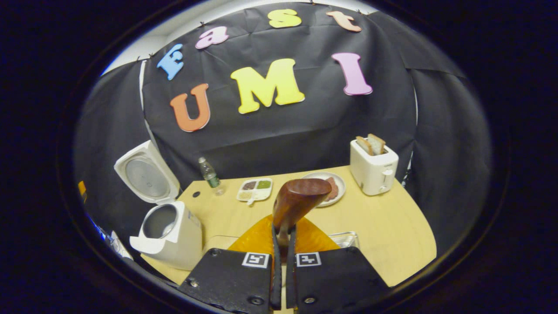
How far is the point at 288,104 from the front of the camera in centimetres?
66.1

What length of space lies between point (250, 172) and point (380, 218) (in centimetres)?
73.0

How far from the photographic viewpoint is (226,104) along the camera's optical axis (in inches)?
26.57

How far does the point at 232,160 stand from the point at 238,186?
21.2cm

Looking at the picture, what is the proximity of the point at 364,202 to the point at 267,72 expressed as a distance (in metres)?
0.80

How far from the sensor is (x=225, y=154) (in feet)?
2.61

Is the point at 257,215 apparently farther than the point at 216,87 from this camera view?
No

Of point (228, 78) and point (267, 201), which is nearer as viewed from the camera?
point (267, 201)

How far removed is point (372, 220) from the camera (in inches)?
13.20

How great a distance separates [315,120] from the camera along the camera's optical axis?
0.68 metres

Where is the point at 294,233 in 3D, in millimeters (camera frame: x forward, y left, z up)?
(99, -10, -66)

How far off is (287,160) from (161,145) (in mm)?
928

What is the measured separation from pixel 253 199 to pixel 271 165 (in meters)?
0.30

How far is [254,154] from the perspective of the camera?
784mm

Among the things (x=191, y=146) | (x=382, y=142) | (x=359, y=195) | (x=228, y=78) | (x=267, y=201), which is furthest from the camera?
(x=191, y=146)

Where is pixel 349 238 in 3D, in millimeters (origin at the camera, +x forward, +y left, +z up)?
(304, -193, -250)

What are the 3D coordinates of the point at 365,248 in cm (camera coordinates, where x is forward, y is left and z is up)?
(25.3, -22.9, -27.2)

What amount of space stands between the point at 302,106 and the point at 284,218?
0.68 meters

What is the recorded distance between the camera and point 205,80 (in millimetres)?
596

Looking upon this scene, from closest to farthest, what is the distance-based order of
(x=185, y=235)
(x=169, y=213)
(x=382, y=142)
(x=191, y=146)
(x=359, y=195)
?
(x=185, y=235)
(x=169, y=213)
(x=382, y=142)
(x=359, y=195)
(x=191, y=146)

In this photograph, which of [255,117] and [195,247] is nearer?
[195,247]

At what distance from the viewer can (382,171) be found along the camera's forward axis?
361 millimetres

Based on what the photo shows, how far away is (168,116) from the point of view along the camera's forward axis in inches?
25.48
